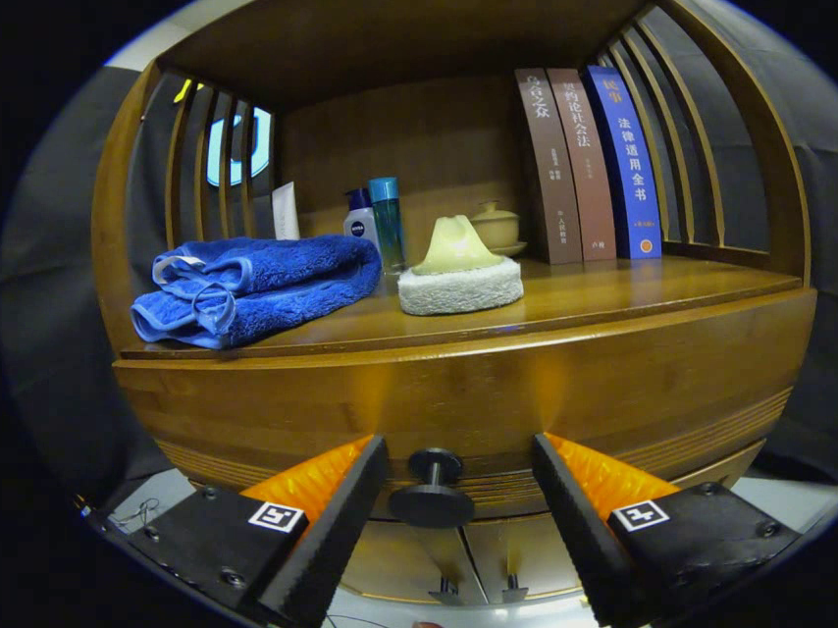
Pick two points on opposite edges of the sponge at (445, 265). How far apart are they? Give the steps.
Physical size ≈ 6.4 cm
Opposite edges: (404, 271), (510, 258)
Size in the image = √((510 - 404)² + (271 - 258)²) = 107 px
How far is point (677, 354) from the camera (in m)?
0.127
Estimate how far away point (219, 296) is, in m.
0.146
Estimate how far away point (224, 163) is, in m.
0.279
